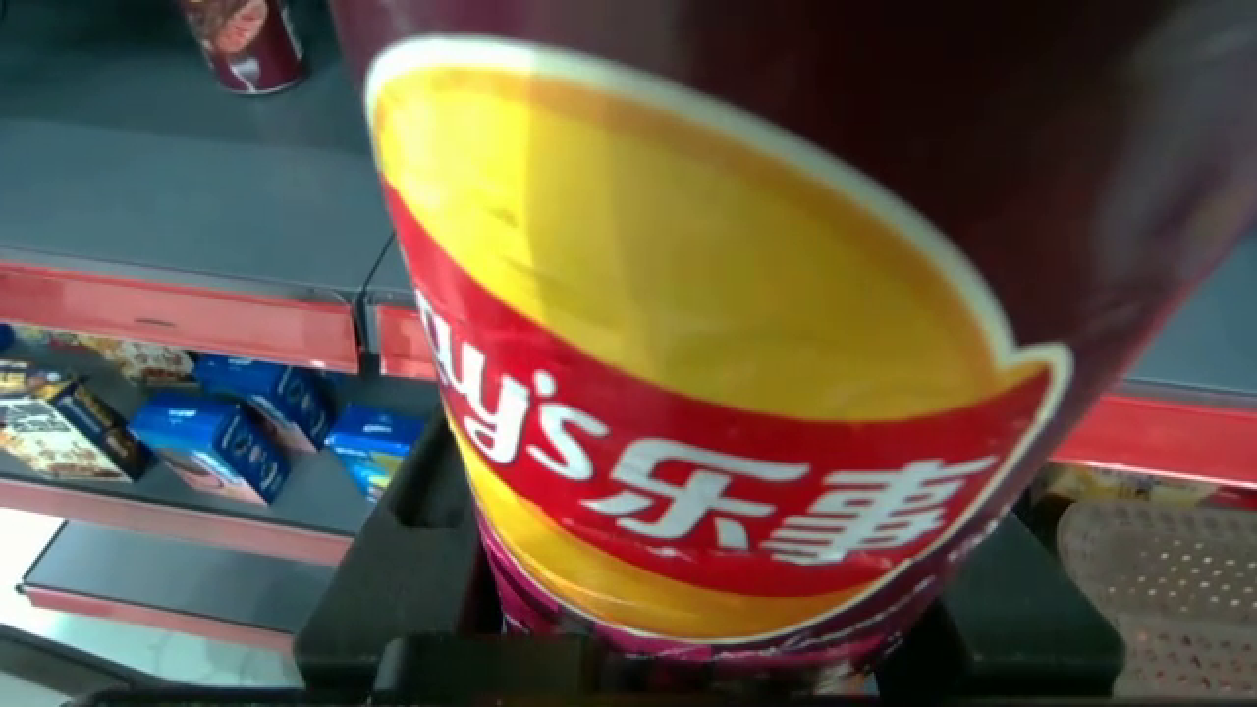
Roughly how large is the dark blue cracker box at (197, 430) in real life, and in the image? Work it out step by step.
Actual size ≈ 15.6 cm
Opposite edges: (158, 393), (271, 499)
Apparent size = sqrt((271 - 158)^2 + (499 - 393)^2) = 155 px
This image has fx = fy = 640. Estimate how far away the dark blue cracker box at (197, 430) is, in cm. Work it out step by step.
Distance = focal length * actual size / apparent size = 640 * 15.6 / 155 = 64.4 cm
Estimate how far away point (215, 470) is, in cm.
66.1
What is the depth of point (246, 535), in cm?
71.0
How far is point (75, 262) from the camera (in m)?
0.384
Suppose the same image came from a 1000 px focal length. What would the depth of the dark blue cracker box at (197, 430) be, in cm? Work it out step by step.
Distance = focal length * actual size / apparent size = 1000 * 15.6 / 155 = 100.6 cm
